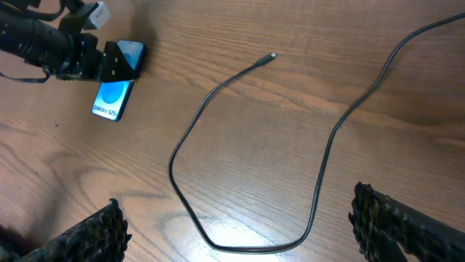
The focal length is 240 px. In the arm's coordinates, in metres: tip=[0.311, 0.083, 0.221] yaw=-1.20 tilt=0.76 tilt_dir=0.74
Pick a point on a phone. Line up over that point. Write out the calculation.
Phone: pixel (113, 93)
Where the gripper would land: (288, 203)
Offset right in the image ≈ -0.306 m
Offset up in the image ≈ 0.190 m
Image right, in the arm's axes = (cos(yaw), sin(yaw)) = (cos(-1.20), sin(-1.20)) = (0.362, -0.932)
Image up, in the arm's axes = (-sin(yaw), cos(yaw)) = (0.932, 0.362)
Move = offset right × image right + offset up × image up = -0.306 × (0.362, -0.932) + 0.190 × (0.932, 0.362) = (0.066, 0.354) m
Goal = tip + move = (0.311, 0.083) + (0.066, 0.354) = (0.377, 0.437) m
Length of the move = √(0.066² + 0.354²) = 0.360 m
Already lined up (within 0.02 m)? 0.360 ≥ 0.02, so no
